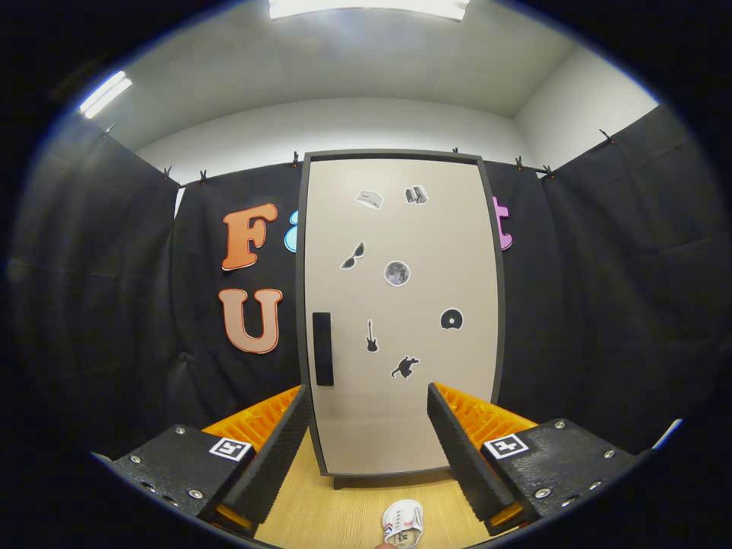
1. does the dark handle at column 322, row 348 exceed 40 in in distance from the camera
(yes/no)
no
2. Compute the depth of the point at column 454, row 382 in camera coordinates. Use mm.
422 mm
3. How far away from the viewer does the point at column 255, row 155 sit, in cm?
122.2 cm
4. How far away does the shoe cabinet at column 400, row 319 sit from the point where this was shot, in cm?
44.5 cm
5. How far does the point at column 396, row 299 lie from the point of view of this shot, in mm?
450 mm
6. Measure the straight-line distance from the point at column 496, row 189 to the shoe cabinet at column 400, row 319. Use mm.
1028 mm
